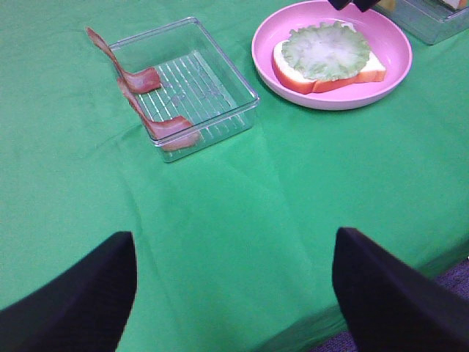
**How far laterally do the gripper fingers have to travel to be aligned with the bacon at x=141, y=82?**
12.2cm to the left

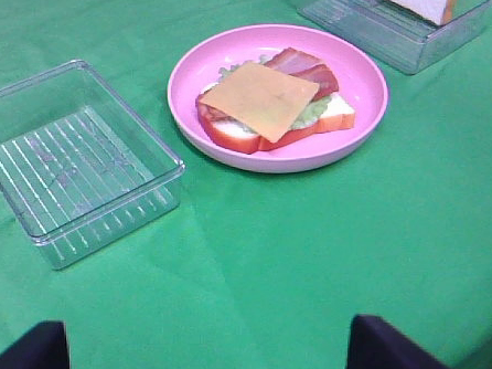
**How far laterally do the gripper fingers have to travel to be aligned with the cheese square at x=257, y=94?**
5.6cm to the right

